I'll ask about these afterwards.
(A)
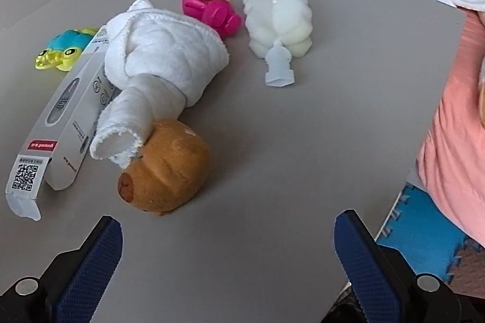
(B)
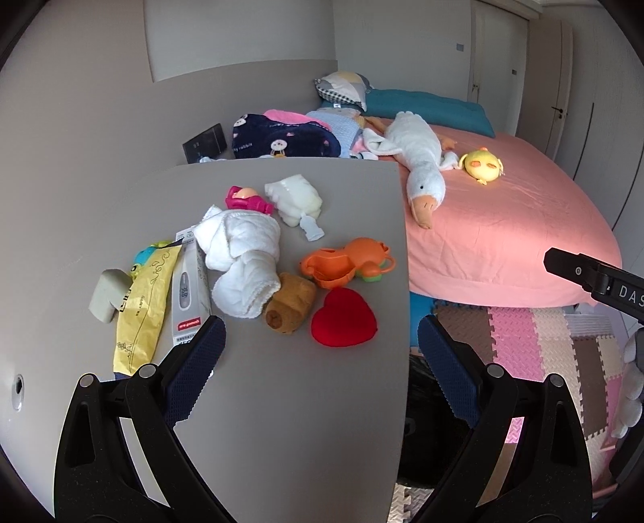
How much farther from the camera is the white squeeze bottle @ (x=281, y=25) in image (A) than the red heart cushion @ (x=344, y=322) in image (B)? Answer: 1.7in
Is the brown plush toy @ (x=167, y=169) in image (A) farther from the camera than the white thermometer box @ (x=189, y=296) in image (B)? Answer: no
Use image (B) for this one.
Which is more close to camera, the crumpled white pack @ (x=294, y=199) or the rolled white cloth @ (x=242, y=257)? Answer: the rolled white cloth
